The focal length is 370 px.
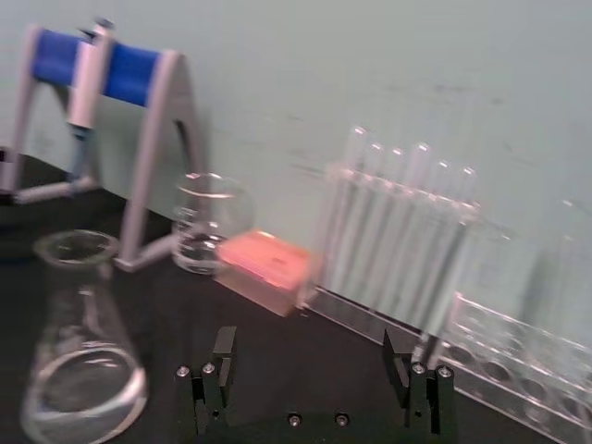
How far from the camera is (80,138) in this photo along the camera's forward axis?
1.555 feet

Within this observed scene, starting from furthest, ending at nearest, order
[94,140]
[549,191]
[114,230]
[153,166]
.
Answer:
[94,140]
[114,230]
[153,166]
[549,191]

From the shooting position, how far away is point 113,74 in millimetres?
467

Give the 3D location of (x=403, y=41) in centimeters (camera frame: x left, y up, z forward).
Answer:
(-11.5, 19.0, 38.0)

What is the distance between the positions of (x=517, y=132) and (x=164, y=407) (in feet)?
1.348

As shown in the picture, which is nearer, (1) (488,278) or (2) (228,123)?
(1) (488,278)

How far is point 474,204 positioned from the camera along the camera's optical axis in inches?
15.20

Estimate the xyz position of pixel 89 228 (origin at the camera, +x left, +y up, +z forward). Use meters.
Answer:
(0.313, -0.009, 0.554)

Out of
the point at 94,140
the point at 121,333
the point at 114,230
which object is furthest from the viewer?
the point at 94,140

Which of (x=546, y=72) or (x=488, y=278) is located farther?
(x=488, y=278)

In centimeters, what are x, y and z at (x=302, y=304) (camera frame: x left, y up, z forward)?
(-1.0, -10.4, 46.0)

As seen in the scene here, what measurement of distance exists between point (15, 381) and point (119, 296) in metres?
0.133

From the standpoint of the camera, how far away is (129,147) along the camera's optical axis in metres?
0.643

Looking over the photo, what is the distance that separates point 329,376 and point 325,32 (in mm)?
378

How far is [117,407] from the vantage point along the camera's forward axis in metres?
0.277

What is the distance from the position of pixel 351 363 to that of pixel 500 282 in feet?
0.611

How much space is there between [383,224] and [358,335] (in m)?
0.136

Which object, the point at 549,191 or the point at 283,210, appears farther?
the point at 283,210

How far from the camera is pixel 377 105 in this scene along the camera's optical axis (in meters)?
0.412

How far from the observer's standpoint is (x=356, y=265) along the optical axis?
477 mm

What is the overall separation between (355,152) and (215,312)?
25.3 cm

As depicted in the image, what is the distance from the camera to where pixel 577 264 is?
35.7 centimetres

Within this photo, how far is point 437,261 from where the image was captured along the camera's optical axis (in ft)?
1.377
